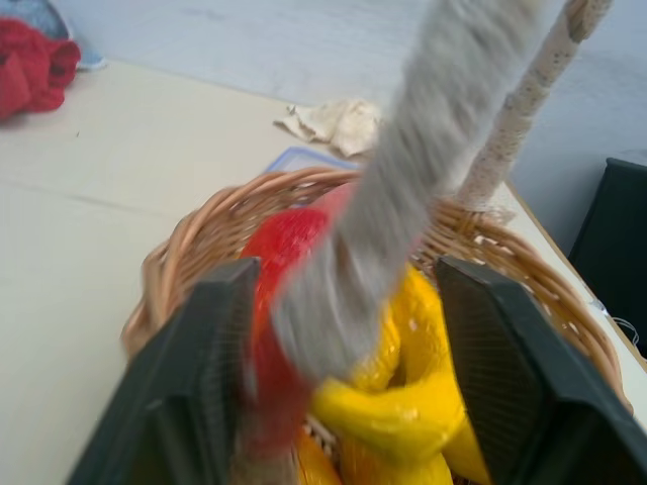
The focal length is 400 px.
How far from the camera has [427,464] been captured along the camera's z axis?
0.15m

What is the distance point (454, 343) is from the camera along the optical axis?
89 millimetres

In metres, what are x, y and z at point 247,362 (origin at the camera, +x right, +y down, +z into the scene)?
(-0.014, 0.023, 0.078)

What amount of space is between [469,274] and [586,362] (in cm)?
2.7

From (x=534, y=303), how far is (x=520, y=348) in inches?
0.46

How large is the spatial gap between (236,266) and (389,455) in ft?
0.35

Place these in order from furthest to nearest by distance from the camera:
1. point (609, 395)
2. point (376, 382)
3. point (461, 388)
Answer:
point (376, 382) > point (461, 388) > point (609, 395)

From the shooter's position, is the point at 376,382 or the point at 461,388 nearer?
the point at 461,388

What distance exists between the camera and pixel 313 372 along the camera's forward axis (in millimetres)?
72

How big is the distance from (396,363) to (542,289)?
0.10 metres

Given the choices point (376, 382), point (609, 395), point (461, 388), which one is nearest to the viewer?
point (609, 395)

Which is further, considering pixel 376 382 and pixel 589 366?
pixel 376 382

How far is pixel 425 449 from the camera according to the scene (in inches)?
5.78

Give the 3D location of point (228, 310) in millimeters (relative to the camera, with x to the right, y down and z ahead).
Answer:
(-15, 12, 69)

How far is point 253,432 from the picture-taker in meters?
0.08

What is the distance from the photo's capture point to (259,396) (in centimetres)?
7.7

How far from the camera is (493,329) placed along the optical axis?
70 mm

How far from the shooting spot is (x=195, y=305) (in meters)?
0.07

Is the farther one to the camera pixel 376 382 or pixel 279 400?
pixel 376 382

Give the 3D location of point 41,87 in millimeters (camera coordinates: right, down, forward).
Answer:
(-299, -168, 427)

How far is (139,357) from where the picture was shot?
0.213 ft

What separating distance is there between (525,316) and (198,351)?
5.4cm
